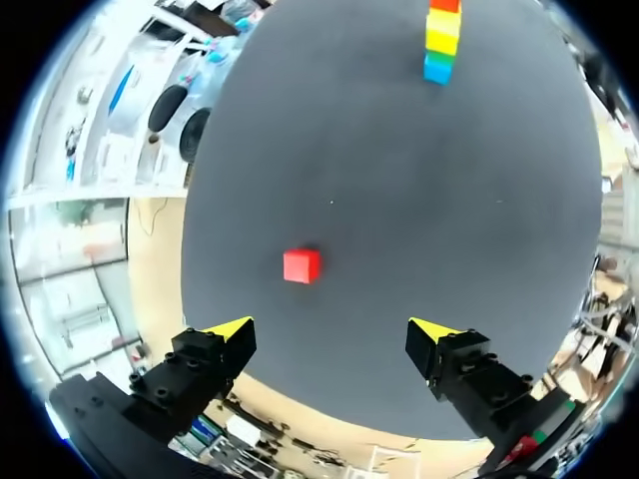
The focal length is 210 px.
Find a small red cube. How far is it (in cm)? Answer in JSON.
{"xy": [303, 263], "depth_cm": 21.7}
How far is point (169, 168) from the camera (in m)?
1.017
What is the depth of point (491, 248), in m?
0.177
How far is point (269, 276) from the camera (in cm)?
26.4
